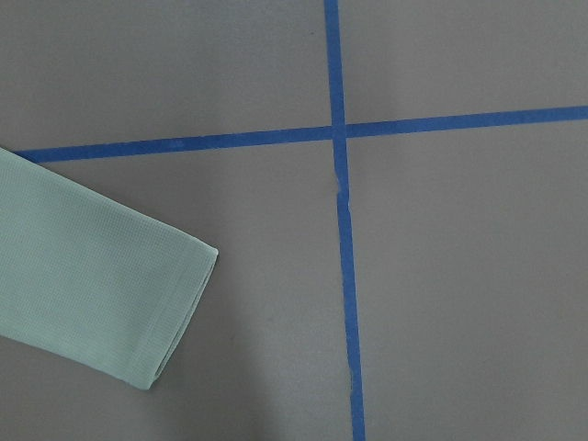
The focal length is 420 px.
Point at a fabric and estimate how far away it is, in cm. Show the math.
Pixel: (103, 282)
Edge pixels: (42, 348), (110, 200)
Apparent size = √((110 − 42)² + (348 − 200)²) = 163 px
True size ≈ 12.7 cm
Distance = focal length × true size / apparent size = 420 × 12.7 / 163 = 32.7 cm
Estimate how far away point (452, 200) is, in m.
0.32
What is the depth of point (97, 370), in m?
0.33
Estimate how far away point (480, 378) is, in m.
0.34
